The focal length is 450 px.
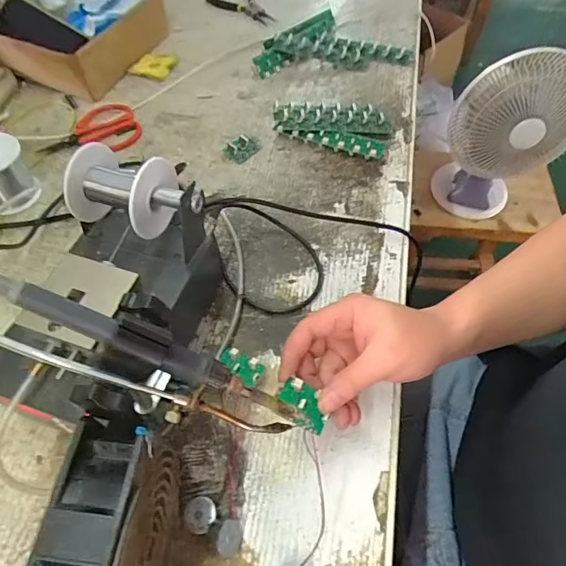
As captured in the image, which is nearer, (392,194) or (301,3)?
(392,194)

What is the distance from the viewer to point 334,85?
61.1cm

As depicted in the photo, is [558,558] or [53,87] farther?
[53,87]

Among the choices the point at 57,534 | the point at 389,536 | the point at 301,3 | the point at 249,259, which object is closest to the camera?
the point at 57,534

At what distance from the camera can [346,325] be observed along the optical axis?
345 millimetres

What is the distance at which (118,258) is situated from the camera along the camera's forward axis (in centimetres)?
36.3

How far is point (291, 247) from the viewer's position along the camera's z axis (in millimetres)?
465

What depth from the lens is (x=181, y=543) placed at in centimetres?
32.4

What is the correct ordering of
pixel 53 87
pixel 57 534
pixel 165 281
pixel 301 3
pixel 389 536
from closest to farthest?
pixel 57 534 → pixel 389 536 → pixel 165 281 → pixel 53 87 → pixel 301 3

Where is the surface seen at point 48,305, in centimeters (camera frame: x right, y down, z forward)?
(-12.0, 1.1, 23.1)

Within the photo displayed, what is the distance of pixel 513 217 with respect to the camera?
0.881 m

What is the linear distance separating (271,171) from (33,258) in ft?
0.897

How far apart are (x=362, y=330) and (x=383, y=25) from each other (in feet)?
1.812

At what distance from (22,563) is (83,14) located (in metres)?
0.683

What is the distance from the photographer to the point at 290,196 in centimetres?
50.6

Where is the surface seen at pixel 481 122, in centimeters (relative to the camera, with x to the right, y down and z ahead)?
(29.9, -24.1, 67.6)

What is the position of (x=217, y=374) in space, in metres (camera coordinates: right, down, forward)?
(-0.038, 0.054, 0.265)

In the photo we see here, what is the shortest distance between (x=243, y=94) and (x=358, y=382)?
442 millimetres

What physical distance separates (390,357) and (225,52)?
1.675ft

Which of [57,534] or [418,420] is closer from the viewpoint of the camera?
[57,534]

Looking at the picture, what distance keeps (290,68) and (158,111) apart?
19.3 cm

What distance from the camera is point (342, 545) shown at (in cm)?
32.1

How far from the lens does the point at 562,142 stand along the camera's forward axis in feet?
2.390
